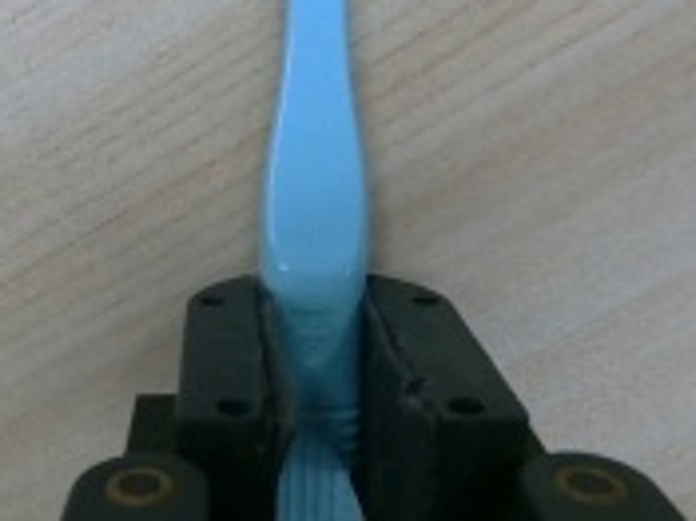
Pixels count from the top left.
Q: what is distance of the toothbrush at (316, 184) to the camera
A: Around 0.097 meters.
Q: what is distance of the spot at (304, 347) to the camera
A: Around 0.091 meters.
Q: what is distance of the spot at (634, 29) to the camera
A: Around 0.105 meters.
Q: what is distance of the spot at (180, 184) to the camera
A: Around 0.102 meters.
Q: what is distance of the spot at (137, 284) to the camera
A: Around 0.104 meters.
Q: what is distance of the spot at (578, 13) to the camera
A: Around 0.104 meters.
